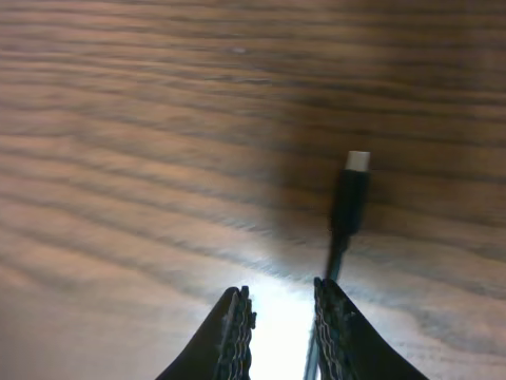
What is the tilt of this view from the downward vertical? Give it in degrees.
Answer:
14
